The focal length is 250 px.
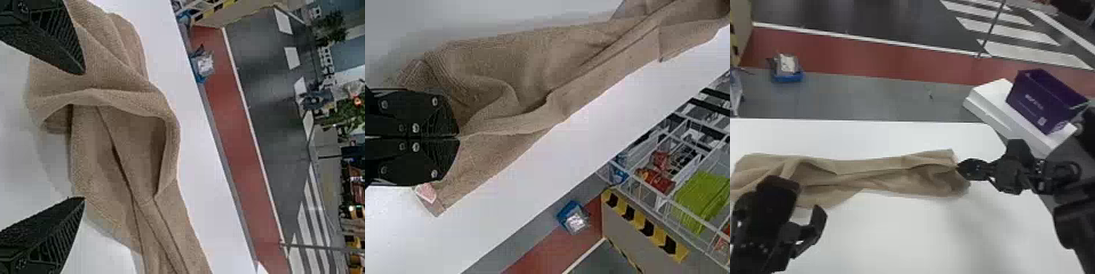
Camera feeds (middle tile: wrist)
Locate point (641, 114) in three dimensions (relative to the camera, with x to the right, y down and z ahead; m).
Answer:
(0.188, -0.045, 0.497)

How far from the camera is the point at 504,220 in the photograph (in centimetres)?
38.5

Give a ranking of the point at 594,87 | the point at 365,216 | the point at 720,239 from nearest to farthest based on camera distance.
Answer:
1. the point at 365,216
2. the point at 594,87
3. the point at 720,239

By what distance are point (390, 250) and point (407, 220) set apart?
0.140 feet

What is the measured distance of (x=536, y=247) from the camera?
204.9cm

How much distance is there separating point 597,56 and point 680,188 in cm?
142.5

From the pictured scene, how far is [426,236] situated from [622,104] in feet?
1.196

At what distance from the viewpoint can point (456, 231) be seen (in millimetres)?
333

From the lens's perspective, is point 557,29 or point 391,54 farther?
point 557,29

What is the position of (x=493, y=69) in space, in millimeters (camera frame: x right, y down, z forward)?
(-58, -72, 261)

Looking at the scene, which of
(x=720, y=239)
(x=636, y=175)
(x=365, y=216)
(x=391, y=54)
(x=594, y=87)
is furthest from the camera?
(x=636, y=175)

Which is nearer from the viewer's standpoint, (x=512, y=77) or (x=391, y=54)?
(x=391, y=54)

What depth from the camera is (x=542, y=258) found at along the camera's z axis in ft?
7.190

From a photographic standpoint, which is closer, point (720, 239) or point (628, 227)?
point (720, 239)

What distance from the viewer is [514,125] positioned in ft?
0.834

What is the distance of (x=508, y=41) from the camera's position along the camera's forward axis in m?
0.255

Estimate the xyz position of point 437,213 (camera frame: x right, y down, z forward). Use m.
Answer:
(-0.128, 0.090, 0.284)

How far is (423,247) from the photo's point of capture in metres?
0.311

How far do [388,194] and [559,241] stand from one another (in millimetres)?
2205

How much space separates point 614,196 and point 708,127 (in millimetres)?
957

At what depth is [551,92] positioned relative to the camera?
1.012 ft

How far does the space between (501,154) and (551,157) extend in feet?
0.325

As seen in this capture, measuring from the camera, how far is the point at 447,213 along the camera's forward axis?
0.311 meters
